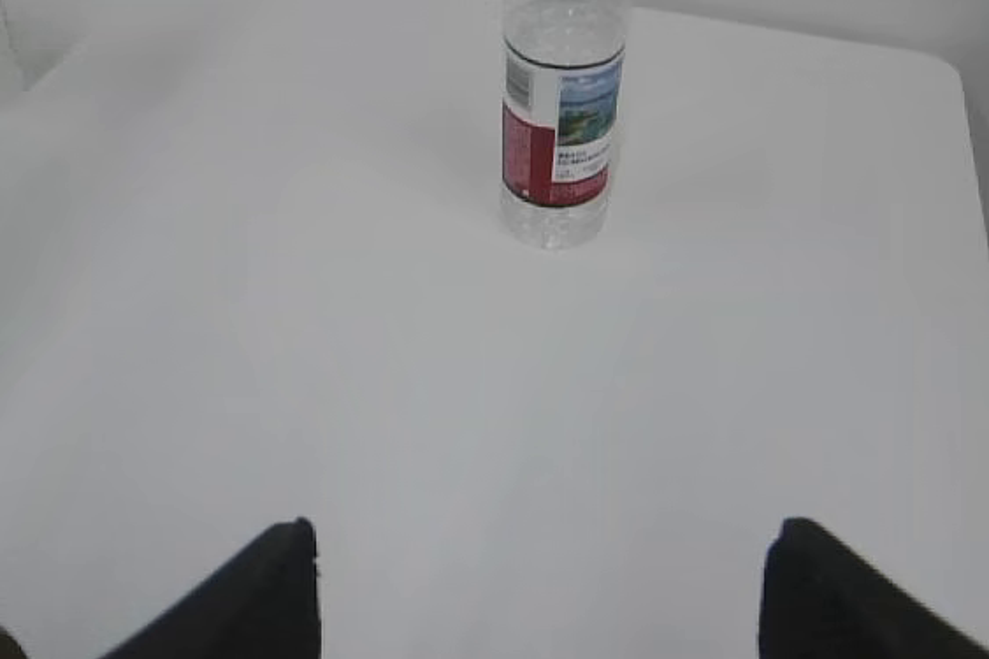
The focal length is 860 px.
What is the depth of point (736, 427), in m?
0.439
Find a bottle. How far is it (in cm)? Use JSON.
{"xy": [563, 23], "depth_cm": 40.5}
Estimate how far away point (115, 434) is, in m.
0.414
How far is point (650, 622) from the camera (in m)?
0.372
